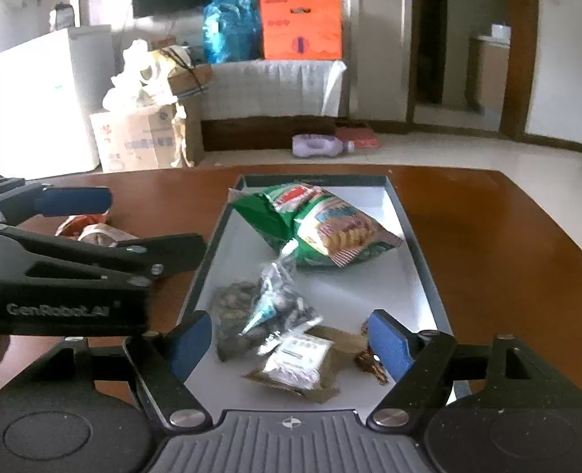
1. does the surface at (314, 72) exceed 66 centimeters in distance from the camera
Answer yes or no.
Yes
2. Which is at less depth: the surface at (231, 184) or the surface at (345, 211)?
The surface at (345, 211)
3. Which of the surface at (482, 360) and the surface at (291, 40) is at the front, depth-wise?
The surface at (482, 360)
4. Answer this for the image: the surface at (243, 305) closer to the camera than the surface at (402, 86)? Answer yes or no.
Yes
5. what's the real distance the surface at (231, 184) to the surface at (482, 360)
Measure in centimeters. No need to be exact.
Around 43 centimeters
